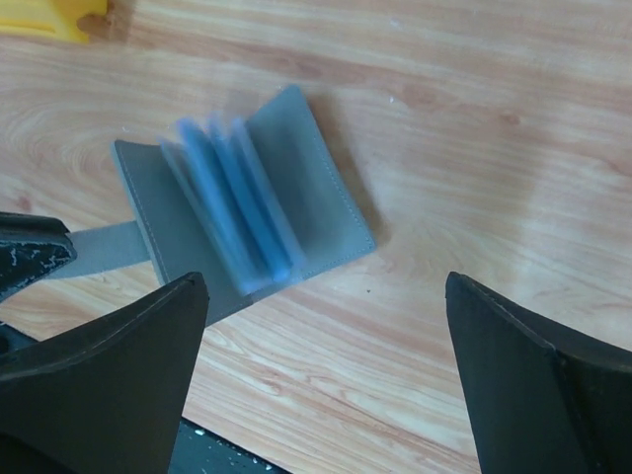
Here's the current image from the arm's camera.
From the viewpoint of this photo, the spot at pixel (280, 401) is 29.1 cm away.
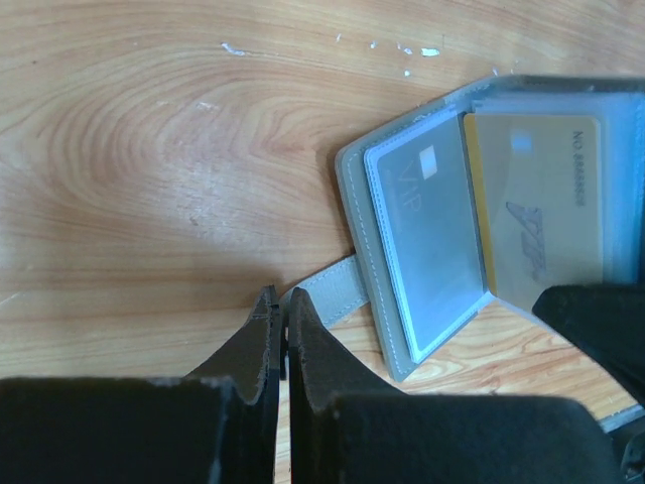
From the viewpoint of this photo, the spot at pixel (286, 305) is 13.4 cm away.
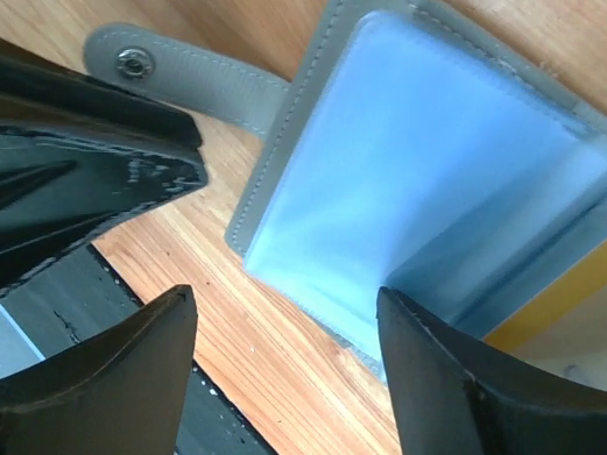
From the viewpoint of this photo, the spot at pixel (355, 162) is 12.3 cm away.
